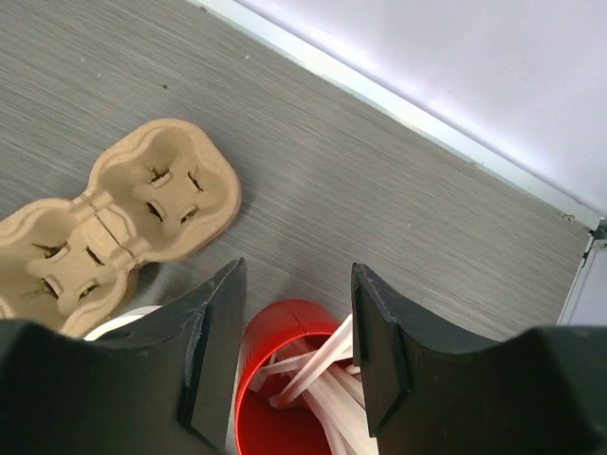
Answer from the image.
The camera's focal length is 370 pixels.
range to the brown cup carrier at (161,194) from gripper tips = 23.2 cm.
